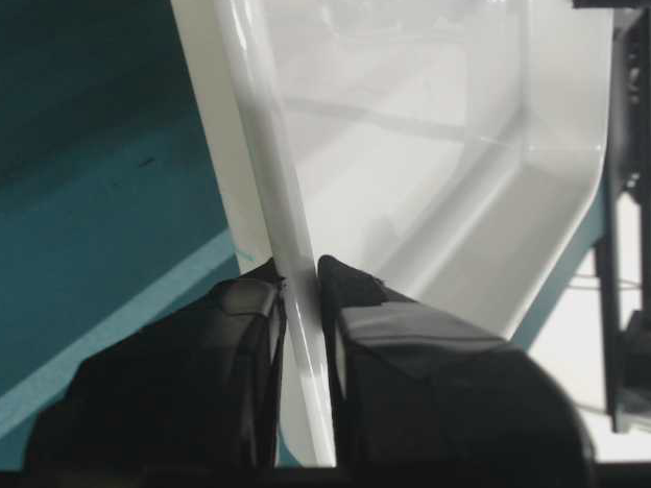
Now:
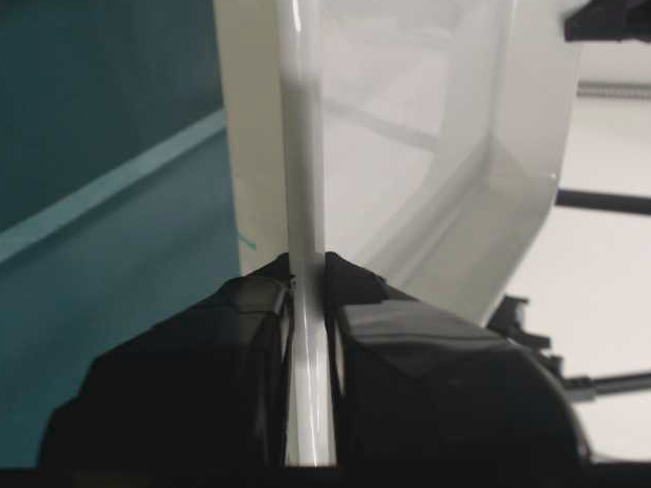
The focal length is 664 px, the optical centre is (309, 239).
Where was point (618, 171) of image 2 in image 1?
out of view
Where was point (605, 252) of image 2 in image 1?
out of view
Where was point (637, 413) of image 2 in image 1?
out of view
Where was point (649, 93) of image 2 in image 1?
out of view
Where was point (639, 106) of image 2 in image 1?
out of view
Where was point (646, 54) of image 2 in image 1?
out of view
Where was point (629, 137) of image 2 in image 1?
out of view
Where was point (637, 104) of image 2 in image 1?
out of view
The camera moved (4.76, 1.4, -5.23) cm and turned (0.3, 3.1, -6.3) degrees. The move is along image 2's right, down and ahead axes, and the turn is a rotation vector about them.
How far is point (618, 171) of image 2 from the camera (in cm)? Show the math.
In image 1: out of view, so can't triangulate
Depth by eye: about 124.9 cm
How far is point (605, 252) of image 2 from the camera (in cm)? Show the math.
In image 1: out of view, so can't triangulate
Depth by eye: about 131.9 cm
